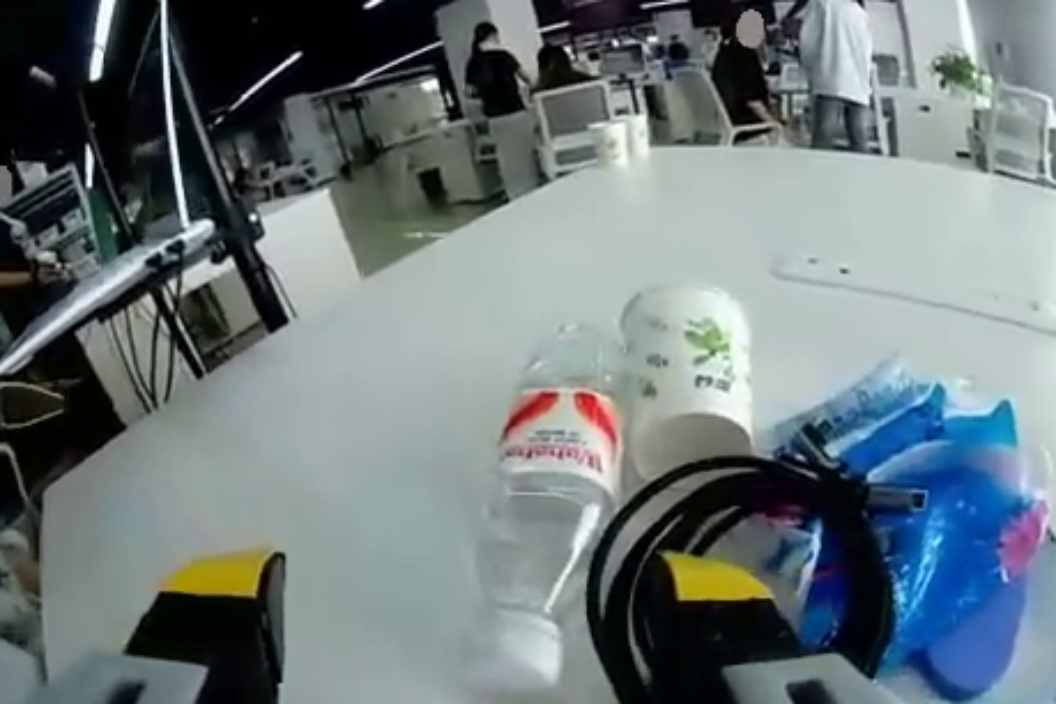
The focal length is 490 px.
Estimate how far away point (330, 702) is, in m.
0.150
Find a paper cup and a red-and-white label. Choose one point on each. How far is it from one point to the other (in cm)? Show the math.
Paper cup: pixel (689, 334), depth ~ 19.6 cm
Red-and-white label: pixel (560, 431), depth ~ 17.8 cm
Difference in the image plane ~ 7.3 cm
Depth difference = 19.6 - 17.8 = 1.8 cm
Straight-line distance = sqrt(difference in the image plane**2 + depth difference**2) = sqrt(7.3**2 + 1.8**2) = 7.5 cm
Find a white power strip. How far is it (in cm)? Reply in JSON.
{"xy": [827, 270], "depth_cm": 31.6}
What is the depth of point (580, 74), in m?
2.413
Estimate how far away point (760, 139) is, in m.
1.926
